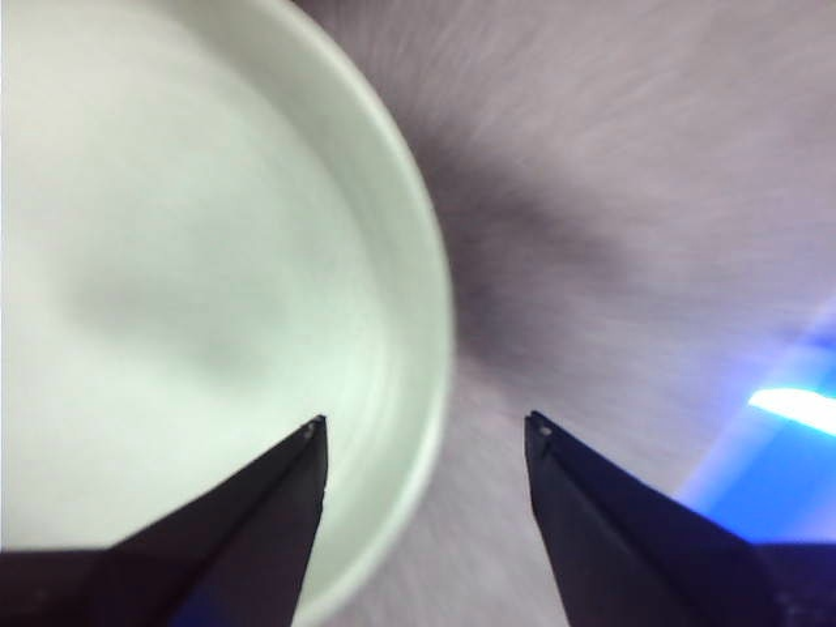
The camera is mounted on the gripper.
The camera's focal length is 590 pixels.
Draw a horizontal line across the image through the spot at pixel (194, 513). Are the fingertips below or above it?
above
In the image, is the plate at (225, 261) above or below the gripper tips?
above
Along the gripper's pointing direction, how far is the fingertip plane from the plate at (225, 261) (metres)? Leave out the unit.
0.066
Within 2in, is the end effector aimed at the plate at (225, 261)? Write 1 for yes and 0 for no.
0
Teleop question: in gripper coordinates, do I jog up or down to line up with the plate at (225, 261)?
up
